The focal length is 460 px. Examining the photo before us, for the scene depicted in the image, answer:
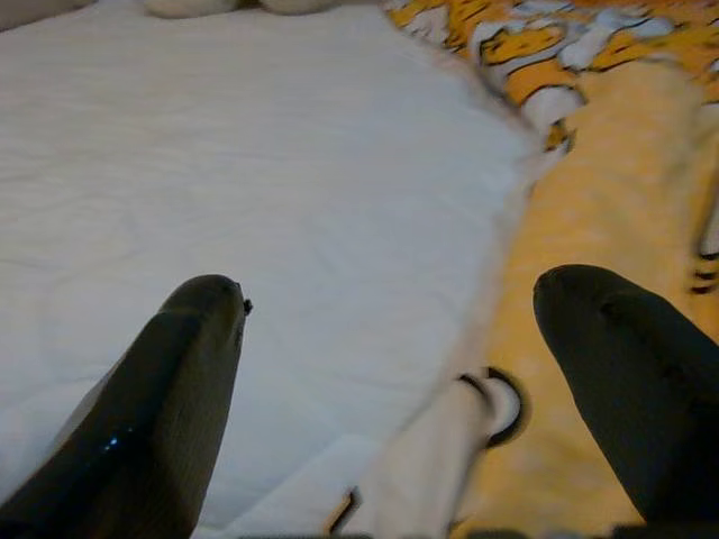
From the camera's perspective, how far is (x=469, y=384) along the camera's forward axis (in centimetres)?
24.1

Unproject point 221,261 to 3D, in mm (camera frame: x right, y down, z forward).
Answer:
(-110, -4, 370)

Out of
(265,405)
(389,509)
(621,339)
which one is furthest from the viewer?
(265,405)

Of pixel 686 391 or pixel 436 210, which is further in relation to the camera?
pixel 436 210

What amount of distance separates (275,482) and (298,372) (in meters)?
0.065

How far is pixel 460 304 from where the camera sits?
331 millimetres

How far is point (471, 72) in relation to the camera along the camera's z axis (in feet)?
2.366

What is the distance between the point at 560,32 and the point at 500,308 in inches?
20.08

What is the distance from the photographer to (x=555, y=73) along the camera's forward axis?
53.0 cm

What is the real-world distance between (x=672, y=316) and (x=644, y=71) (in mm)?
436

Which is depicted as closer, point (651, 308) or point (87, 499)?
point (87, 499)

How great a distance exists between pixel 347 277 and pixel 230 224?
0.423 feet

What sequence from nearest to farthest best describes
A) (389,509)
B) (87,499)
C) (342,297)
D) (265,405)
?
(87,499) → (389,509) → (265,405) → (342,297)

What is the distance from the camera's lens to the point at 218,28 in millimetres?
937

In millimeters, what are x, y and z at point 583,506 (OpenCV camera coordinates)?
(96, 102, 194)

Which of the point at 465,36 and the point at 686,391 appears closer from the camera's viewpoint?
the point at 686,391

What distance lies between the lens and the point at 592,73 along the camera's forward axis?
1.567 feet

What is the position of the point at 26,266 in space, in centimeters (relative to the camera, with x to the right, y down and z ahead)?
(-26.6, 0.0, 36.7)

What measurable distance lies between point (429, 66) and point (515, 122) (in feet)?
0.787

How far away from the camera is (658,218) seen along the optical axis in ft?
1.020

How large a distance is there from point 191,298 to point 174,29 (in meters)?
1.037

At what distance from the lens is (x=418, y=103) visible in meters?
0.625

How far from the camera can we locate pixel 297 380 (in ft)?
0.937
